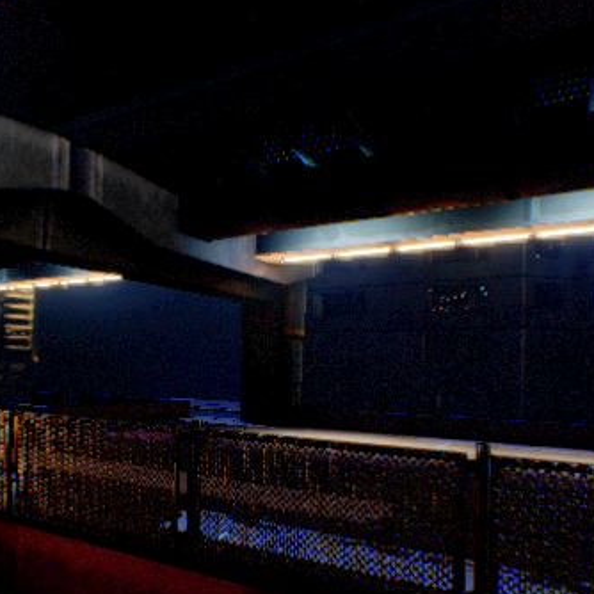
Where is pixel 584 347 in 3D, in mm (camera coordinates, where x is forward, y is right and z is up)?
(35398, 16192, -3251)

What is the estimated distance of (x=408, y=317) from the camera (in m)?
37.7

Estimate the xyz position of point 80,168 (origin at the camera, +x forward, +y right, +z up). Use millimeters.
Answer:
(16358, -6359, 3673)

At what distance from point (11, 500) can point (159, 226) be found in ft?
45.9

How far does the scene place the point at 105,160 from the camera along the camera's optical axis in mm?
17110

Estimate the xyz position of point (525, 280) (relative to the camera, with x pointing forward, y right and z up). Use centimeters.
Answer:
(3531, 1279, 65)

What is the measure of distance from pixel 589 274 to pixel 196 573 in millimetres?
35561

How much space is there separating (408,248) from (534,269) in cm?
1562

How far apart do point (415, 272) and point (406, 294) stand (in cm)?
143

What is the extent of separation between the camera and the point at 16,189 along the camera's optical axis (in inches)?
556

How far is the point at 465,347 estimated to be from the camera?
119 feet

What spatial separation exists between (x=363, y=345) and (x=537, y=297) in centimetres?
1054

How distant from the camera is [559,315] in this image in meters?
35.8

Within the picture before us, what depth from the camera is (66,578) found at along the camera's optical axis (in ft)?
17.8

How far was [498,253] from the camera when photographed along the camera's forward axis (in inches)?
1416

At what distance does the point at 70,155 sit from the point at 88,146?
1.77 metres

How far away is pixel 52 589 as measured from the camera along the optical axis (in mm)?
5509

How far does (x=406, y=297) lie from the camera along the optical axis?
124 ft
